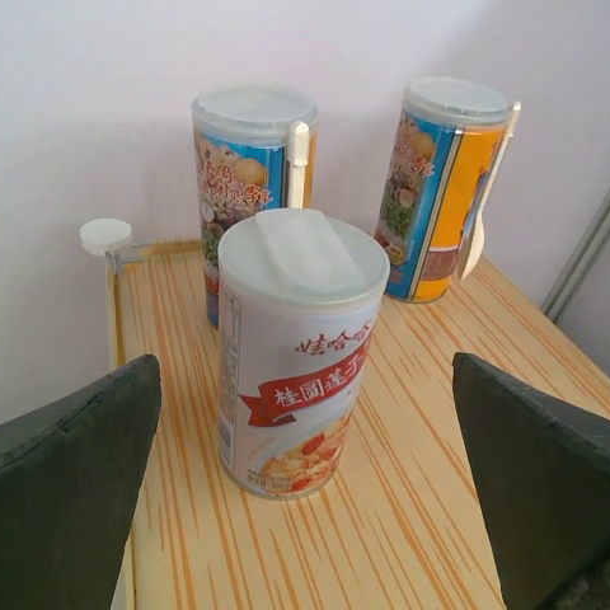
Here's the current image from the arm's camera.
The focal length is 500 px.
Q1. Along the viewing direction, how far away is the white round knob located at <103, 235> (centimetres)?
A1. Estimated at 35.2 cm.

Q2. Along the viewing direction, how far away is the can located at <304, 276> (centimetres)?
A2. Estimated at 17.4 cm.

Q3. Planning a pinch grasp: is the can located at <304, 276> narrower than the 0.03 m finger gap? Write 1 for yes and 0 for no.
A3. 0

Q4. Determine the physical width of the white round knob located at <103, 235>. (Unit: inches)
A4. The white round knob located at <103, 235>: about 1.4 in.

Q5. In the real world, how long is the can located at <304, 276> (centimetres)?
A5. 13.3 cm.

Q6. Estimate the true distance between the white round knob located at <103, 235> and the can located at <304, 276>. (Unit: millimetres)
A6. Roughly 233 mm in a straight line.

